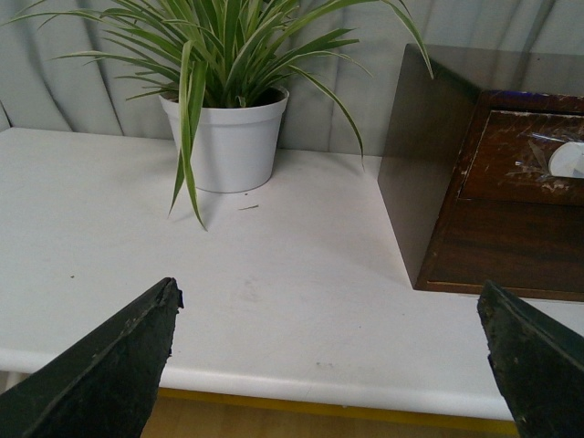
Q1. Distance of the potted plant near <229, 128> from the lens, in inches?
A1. about 19.0 in

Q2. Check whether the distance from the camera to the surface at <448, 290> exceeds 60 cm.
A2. no

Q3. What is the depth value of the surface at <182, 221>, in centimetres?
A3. about 49.1 cm

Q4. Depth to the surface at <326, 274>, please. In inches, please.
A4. about 16.3 in

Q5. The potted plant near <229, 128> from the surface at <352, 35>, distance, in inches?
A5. about 10.4 in

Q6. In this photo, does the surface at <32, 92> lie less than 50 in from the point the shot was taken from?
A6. yes

